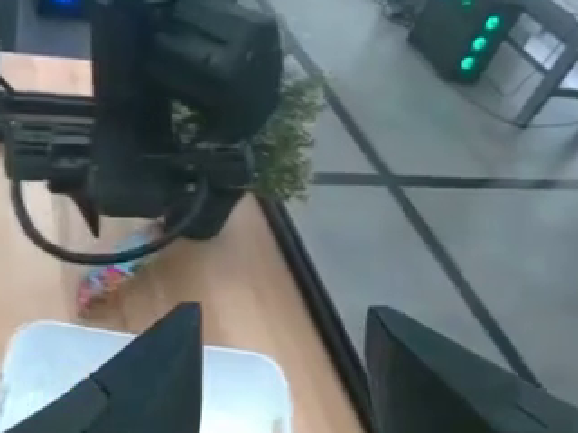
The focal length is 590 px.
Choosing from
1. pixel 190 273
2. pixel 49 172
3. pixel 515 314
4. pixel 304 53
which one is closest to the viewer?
pixel 49 172

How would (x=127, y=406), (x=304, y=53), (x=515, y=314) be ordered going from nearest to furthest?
1. (x=127, y=406)
2. (x=515, y=314)
3. (x=304, y=53)

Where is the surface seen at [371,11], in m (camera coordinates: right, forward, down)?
(0.590, 4.472, -1.502)

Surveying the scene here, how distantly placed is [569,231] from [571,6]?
61.66 inches

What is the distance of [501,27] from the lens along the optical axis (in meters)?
3.800

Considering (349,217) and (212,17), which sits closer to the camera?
(212,17)

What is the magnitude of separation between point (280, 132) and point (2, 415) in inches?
12.73

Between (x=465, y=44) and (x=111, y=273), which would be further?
(x=465, y=44)

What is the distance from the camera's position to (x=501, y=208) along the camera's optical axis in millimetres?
2973

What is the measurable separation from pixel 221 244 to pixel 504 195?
270.1 centimetres

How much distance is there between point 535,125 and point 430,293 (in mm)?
2079

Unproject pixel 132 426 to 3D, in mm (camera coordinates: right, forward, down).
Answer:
(-17, 62, 23)

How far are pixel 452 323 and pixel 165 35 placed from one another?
2019mm

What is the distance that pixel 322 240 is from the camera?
2281 mm

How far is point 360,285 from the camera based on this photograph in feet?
7.104

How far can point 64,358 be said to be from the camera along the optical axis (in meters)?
0.413

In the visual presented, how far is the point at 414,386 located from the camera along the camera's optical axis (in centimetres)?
8.5

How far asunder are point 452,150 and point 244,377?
2.992 metres

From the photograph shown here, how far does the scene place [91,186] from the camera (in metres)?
0.388

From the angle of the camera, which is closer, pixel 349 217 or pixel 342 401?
pixel 342 401

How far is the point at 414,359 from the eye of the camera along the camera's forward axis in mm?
86

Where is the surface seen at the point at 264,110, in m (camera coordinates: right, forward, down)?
(-0.016, 0.375, -0.066)

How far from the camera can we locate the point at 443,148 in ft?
10.601
